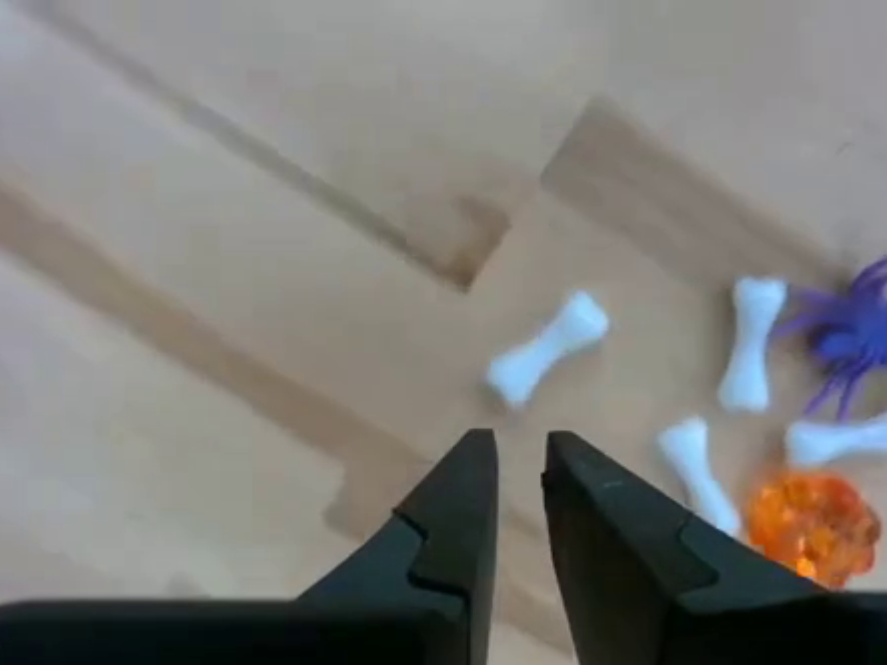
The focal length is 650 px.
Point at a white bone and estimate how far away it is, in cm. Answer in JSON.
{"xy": [577, 329], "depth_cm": 12.6}
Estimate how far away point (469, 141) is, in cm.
11.9
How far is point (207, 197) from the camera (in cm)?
12.4
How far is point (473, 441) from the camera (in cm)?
9.9
